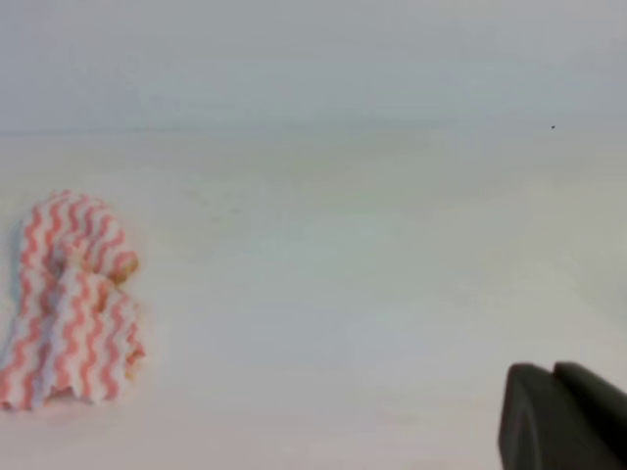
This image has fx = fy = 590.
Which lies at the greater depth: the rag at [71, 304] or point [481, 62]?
Point [481, 62].
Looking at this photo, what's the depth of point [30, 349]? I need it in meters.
0.36 meters.
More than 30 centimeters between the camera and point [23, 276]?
Yes.
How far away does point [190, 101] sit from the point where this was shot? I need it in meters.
0.61 meters.
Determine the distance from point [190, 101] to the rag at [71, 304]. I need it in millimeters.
299 millimeters.
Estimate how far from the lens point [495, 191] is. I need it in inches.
21 inches.
